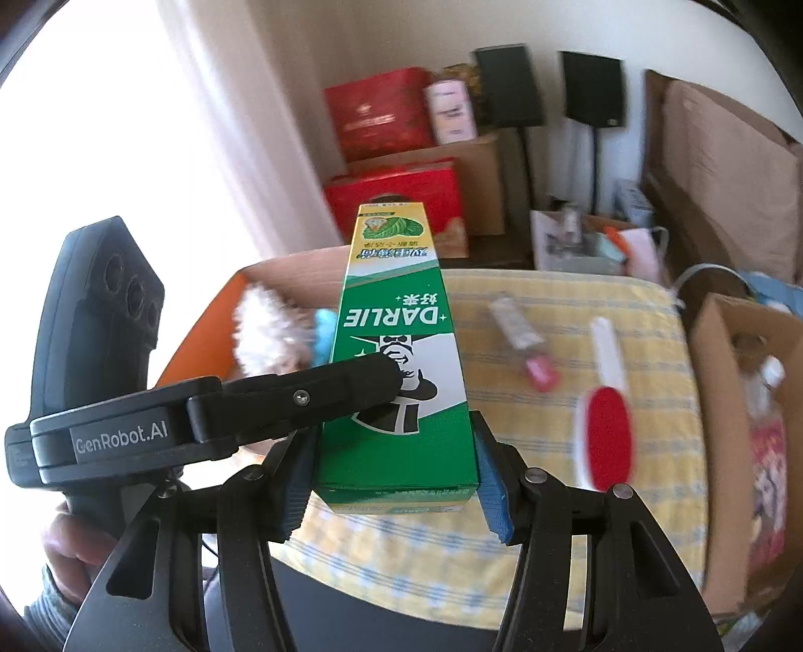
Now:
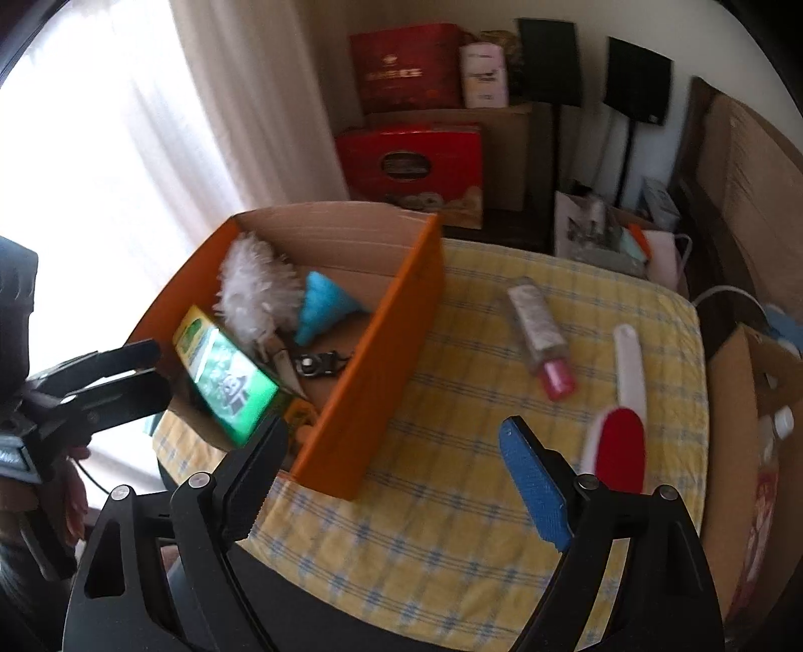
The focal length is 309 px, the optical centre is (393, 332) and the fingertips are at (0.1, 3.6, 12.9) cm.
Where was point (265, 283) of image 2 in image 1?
[279, 324]
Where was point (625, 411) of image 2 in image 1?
[606, 392]
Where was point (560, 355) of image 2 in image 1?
[541, 352]
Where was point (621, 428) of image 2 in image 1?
[604, 407]
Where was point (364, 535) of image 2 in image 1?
[387, 529]
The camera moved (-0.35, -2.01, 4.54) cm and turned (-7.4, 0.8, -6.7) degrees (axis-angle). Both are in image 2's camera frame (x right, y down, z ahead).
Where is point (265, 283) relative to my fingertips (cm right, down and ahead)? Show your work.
In image 1: (279, 324)
Lens distortion: too large to triangulate
Depth by eye ≈ 29.2 cm
Right of the camera ≈ -13.0 cm
Down from the camera ≈ -5.0 cm
From the fingertips = (right, down, depth) - fingertips = (-13.0, -5.0, 29.2) - (0.1, 3.6, 12.9) = (-13.1, -8.6, 16.3) cm
Between the fingers? no
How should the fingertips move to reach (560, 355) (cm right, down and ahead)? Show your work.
In image 1: (541, 352)
Lens distortion: too large to triangulate
Depth by eye ≈ 23.3 cm
Right of the camera ≈ 14.1 cm
Down from the camera ≈ 2.0 cm
From the fingertips = (right, down, depth) - fingertips = (14.1, 2.0, 23.3) - (0.1, 3.6, 12.9) = (14.0, -1.6, 10.4) cm
Between the fingers? no
